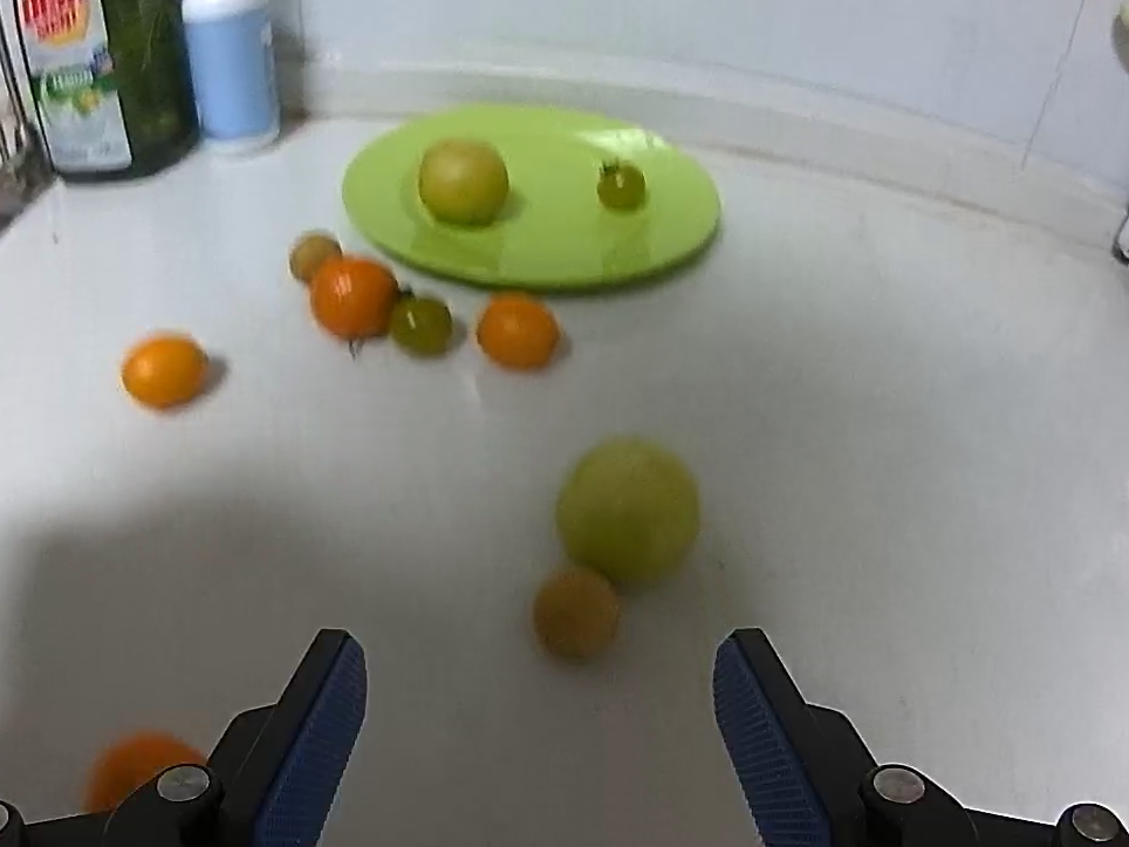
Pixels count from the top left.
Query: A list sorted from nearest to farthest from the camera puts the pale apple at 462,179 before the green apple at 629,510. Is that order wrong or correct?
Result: Wrong.
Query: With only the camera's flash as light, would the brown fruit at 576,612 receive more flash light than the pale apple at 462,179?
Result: Yes.
